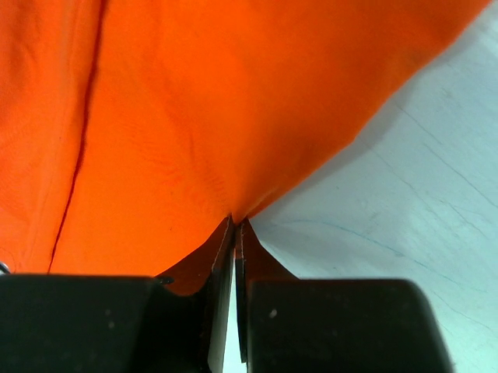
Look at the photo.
Prompt: Along the tool's pointing axis, how far past the tip is the fabric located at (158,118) in millimeters? A rough figure will do.
Response: 34 mm.

Prompt: right shift needed to reach the fabric? True or false?
Response: False.

